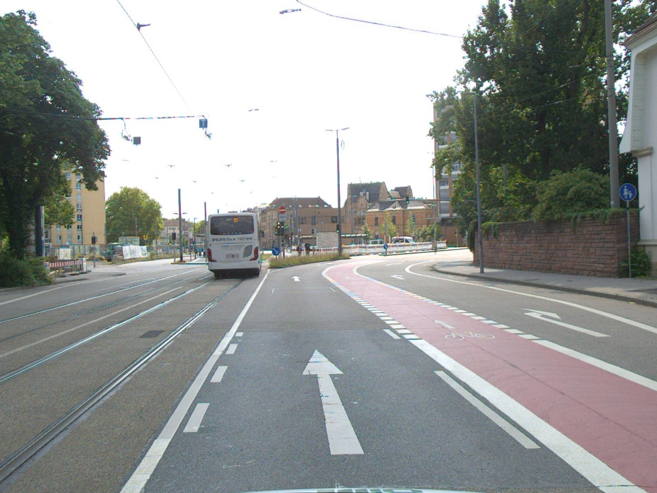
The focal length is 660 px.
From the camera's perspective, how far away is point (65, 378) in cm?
827

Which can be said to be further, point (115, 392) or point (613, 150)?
point (613, 150)

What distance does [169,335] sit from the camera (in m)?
11.8

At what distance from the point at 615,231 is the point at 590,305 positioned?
9626 mm

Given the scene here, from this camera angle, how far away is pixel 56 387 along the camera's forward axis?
7.63m

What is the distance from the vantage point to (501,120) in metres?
36.5

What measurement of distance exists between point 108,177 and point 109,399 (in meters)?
32.6

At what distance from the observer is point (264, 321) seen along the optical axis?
13.7 m

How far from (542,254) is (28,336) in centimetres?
2423

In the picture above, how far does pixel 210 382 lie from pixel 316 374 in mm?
1241

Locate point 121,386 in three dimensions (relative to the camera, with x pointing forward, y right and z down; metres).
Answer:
(7.45, -2.31, 1.50)

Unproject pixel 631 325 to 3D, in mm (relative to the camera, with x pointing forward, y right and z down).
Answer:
(11585, 5319, 1328)

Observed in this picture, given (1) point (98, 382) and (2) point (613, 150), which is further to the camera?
(2) point (613, 150)

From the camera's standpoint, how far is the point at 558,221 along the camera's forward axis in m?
28.9

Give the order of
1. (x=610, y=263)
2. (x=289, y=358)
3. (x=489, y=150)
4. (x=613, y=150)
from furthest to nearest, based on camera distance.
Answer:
(x=489, y=150) → (x=613, y=150) → (x=610, y=263) → (x=289, y=358)

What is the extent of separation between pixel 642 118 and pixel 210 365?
2038 centimetres

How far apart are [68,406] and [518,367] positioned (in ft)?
16.8

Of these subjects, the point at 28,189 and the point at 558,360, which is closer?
the point at 558,360

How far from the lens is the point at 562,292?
19590 mm

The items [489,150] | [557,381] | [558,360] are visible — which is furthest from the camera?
[489,150]

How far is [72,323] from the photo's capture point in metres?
14.7

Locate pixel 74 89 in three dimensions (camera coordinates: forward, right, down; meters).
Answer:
(34.67, -13.25, -7.79)

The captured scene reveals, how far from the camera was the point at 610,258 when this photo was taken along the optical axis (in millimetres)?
24487
